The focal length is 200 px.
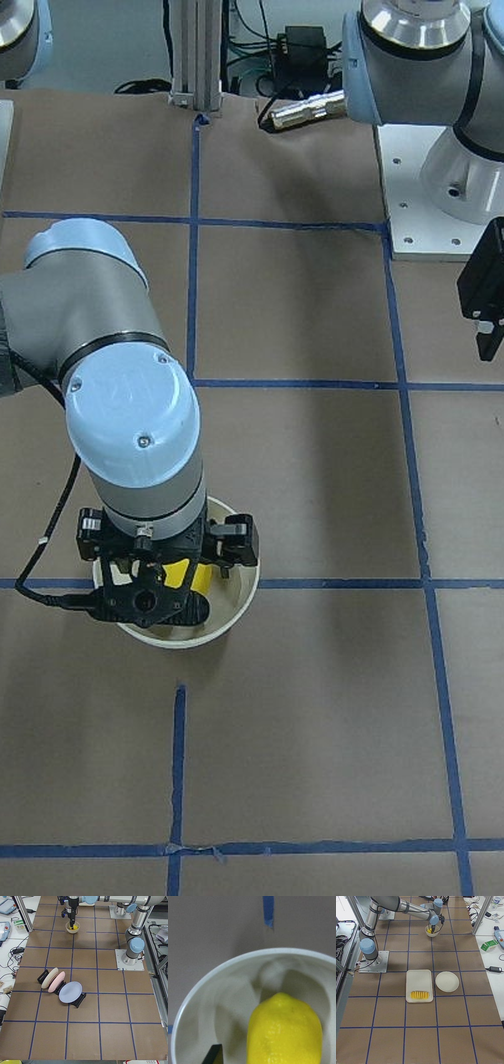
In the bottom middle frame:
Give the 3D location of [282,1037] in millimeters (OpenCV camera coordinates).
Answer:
(22, 42, 145)

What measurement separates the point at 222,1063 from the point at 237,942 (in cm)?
10.5

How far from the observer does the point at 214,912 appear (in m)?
0.187

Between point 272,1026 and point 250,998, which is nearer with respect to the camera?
point 272,1026

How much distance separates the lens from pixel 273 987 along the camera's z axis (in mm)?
197

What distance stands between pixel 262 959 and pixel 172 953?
8.9cm

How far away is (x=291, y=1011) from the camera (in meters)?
0.154

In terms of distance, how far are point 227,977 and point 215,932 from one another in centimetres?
4.7

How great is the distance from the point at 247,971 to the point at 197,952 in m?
0.052

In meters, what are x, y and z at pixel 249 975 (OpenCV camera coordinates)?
(-0.002, -0.004, 0.195)

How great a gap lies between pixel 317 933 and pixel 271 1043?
4.15 inches

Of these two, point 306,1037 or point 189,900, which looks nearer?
point 306,1037

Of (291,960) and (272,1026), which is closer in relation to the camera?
(272,1026)

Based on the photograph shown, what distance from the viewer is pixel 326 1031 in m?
0.201

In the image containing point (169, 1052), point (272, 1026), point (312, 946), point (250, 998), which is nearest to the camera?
point (272, 1026)

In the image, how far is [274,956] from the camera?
0.601ft

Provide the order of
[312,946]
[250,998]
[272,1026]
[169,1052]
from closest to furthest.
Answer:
[272,1026], [312,946], [250,998], [169,1052]

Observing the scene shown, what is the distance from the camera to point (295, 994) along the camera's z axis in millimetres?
196

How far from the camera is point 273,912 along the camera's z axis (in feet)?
0.590

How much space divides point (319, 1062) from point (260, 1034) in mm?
56

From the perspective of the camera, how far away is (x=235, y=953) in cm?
19.4

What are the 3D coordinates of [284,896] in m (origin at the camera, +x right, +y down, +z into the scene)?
(0.029, -0.074, 0.175)

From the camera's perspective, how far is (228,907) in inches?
7.24
